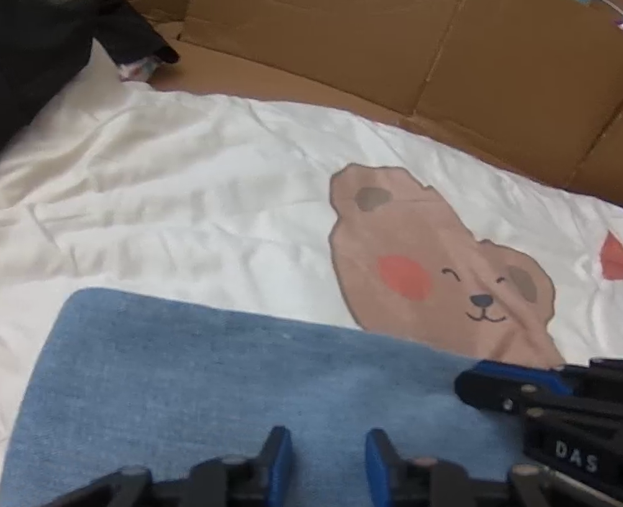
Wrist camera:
In this photo, of point column 50, row 16 and point column 7, row 320, the more distant one is point column 50, row 16.
The vector from point column 113, row 311 to point column 219, row 50 has a length of 0.451 m.
Of point column 556, row 5 and point column 113, row 311, the shallower in depth is point column 113, row 311.
From the viewpoint of this photo, point column 219, row 50 is 0.521 m away.
In the depth comparison of point column 529, row 391 and point column 545, row 242, the closer one is point column 529, row 391.
